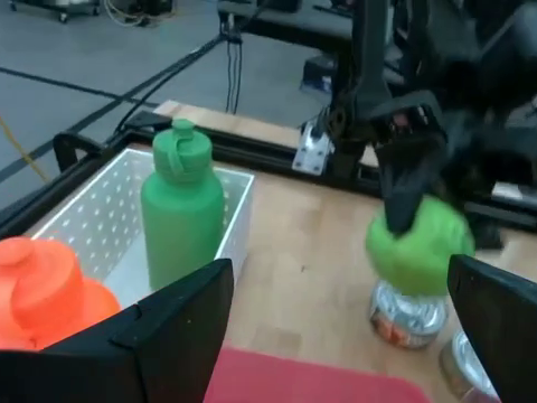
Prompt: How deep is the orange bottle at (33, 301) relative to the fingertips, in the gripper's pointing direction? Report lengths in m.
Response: Roughly 0.042 metres ahead of the tips.

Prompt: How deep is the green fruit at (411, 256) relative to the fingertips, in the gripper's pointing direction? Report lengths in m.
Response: Roughly 0.115 metres ahead of the tips.

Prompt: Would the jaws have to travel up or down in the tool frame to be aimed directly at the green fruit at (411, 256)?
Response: Move the gripper down.

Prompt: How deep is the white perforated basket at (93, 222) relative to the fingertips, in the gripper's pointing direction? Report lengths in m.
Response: Roughly 0.218 metres ahead of the tips.

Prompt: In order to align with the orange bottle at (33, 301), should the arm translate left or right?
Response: Left, as far as I can tell.

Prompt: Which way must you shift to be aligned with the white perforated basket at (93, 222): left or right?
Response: The white perforated basket at (93, 222)? left.

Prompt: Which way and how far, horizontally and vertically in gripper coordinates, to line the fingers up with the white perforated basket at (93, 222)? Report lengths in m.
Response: Go 0.213 metres left and 0.076 metres down.

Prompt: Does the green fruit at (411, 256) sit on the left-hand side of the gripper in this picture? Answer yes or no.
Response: No

